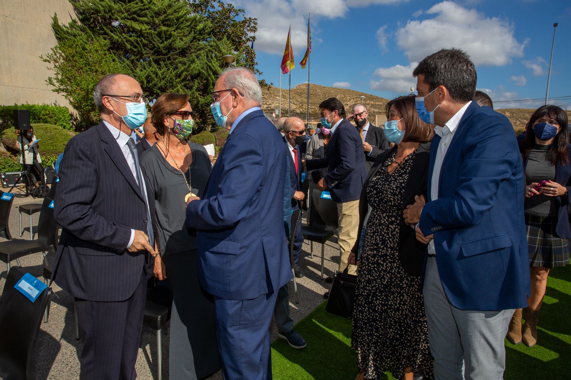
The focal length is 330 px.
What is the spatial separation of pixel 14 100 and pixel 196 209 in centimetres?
1802

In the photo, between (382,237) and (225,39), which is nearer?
(382,237)

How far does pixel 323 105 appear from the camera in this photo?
177 inches

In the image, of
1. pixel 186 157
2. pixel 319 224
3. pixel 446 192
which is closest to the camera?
pixel 446 192

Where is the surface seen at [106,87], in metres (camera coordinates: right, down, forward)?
(-1.13, -0.65, 2.09)

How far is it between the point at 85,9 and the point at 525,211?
79.0 ft

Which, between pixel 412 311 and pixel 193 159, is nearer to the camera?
pixel 412 311

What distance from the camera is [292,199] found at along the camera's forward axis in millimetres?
4074

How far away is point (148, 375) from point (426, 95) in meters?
2.83

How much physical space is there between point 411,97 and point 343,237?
2.13 metres

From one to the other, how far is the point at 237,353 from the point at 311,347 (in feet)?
4.74

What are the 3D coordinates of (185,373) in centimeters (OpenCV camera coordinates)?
(-73, 133, 241)

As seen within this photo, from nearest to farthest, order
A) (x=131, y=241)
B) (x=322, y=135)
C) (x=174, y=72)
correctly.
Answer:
(x=131, y=241) → (x=322, y=135) → (x=174, y=72)

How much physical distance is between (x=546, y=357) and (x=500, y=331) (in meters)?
2.06

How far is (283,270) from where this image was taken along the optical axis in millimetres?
1967

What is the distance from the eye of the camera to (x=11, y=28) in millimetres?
14406

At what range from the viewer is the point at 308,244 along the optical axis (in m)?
6.11

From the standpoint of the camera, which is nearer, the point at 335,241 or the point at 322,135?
the point at 335,241

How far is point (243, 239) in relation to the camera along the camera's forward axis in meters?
1.73

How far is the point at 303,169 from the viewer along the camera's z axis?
6.21 metres

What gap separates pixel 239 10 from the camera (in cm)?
2394

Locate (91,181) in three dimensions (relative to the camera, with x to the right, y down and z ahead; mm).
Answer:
(-1054, -48, 1793)

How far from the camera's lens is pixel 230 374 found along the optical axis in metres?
1.85
